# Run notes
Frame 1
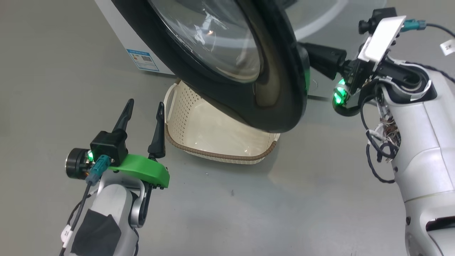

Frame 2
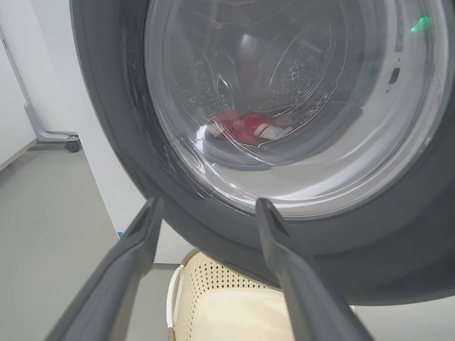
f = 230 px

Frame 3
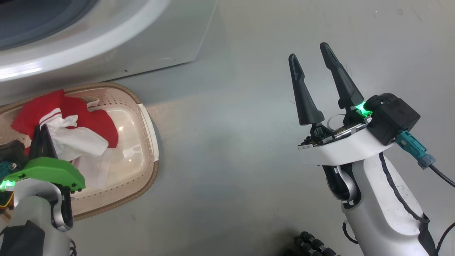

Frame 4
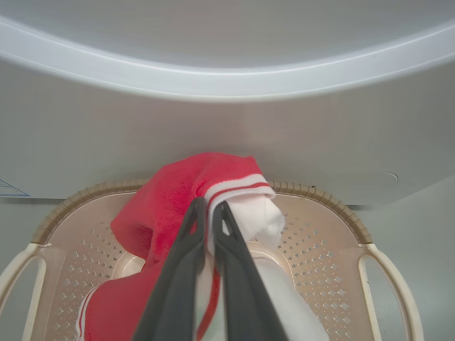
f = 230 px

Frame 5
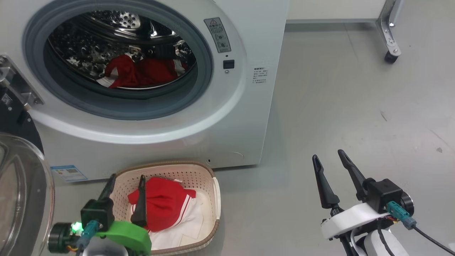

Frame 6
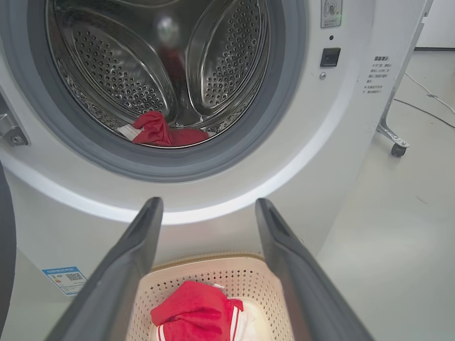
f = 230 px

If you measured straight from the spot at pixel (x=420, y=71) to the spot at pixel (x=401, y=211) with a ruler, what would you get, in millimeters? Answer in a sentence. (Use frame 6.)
distance from the spot at pixel (x=420, y=71) to the spot at pixel (x=401, y=211) is roughly 1876 mm

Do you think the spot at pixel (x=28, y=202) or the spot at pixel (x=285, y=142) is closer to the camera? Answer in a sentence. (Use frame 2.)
In the comparison between the spot at pixel (x=28, y=202) and the spot at pixel (x=285, y=142), the closer to the camera is the spot at pixel (x=285, y=142).

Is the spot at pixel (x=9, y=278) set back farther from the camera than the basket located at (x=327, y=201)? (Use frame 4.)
no

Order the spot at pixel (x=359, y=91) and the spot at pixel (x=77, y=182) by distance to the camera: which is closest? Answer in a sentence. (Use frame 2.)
Of the spot at pixel (x=359, y=91) and the spot at pixel (x=77, y=182), nearest the camera position is the spot at pixel (x=359, y=91).

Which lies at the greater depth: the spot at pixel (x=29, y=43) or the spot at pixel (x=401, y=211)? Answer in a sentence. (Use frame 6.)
Ranking the spot at pixel (x=29, y=43) and the spot at pixel (x=401, y=211) by depth, the farther comes out as the spot at pixel (x=401, y=211).

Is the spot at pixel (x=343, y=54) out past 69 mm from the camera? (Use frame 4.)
yes

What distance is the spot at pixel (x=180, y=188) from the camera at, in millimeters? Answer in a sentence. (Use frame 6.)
The spot at pixel (x=180, y=188) sits 354 mm from the camera.

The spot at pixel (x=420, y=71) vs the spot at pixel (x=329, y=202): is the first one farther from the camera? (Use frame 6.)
yes

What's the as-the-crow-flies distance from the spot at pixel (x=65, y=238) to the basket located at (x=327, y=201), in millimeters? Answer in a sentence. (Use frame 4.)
In the real scene, the spot at pixel (x=65, y=238) and the basket located at (x=327, y=201) are separated by 239 mm, point to point.

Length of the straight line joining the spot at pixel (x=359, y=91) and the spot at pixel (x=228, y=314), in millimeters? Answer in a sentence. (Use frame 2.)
distance from the spot at pixel (x=359, y=91) to the spot at pixel (x=228, y=314) is roughly 478 mm

